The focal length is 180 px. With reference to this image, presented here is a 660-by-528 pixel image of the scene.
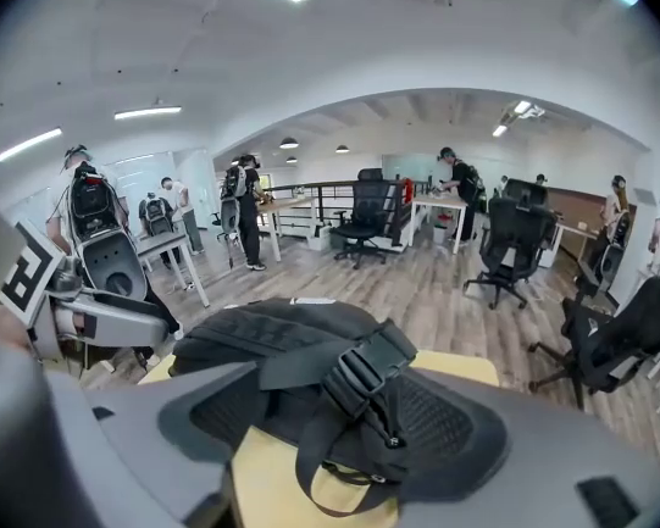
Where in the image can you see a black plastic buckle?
(366, 371)

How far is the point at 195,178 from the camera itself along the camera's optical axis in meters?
3.996

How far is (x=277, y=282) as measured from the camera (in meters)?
2.048

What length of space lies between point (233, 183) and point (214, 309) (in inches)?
57.86

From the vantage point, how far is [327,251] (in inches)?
107.93

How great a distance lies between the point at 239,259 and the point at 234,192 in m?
1.158

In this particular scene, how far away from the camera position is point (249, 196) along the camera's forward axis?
2124 millimetres

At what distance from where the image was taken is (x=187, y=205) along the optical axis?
2856mm

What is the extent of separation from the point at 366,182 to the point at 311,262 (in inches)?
50.10

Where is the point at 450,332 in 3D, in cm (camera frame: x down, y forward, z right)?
(51.5, 120.7, 93.4)

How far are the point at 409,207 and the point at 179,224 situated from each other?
13.744 ft

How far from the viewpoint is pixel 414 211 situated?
2.572m

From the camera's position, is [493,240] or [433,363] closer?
[433,363]

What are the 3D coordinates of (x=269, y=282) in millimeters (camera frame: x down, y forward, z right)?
(209, 2063, -711)

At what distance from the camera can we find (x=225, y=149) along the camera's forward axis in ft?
11.737

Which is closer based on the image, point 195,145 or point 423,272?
point 423,272

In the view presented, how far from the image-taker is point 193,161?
3773mm
